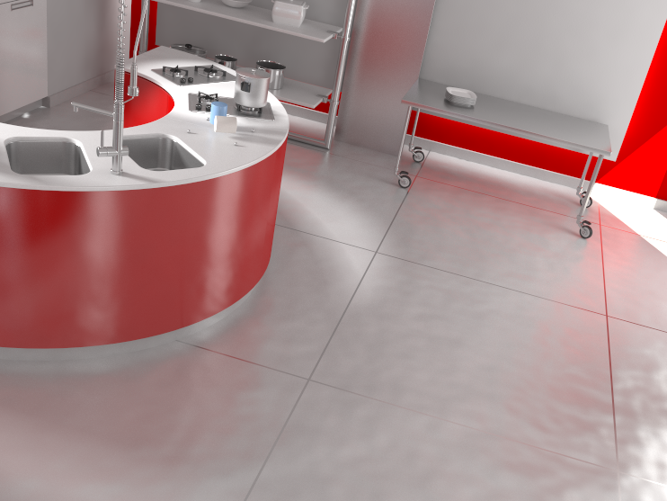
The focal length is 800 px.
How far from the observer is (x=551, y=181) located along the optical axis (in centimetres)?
686

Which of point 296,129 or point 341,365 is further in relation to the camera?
point 296,129

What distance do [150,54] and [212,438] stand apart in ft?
8.82

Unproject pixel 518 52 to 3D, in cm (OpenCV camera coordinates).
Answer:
(144, -154, 624)

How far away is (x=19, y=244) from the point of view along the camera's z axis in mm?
3300

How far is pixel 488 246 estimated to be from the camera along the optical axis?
18.0 feet

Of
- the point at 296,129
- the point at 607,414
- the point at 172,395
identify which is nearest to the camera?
the point at 172,395

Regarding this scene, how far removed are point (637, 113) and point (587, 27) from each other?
91 cm

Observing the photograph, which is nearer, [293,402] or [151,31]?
[293,402]

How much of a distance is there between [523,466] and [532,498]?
0.65 ft

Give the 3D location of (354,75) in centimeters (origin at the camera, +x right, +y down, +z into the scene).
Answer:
(18, -143, 659)

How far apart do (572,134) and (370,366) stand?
2.80 meters

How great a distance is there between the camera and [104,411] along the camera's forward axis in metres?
3.40

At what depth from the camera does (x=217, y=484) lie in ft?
10.3

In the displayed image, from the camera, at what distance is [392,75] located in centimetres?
651

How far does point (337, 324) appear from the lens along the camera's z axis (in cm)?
430

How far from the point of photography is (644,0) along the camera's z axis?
585 centimetres

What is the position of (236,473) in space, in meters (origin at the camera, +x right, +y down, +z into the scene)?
(-0.39, 0.90, 3.19)

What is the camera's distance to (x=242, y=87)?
14.1 ft

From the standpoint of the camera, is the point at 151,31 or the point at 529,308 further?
the point at 151,31

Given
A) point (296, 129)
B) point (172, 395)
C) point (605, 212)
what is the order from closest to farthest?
point (172, 395)
point (605, 212)
point (296, 129)

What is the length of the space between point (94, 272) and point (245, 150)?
3.08 ft

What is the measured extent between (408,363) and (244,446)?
109 centimetres
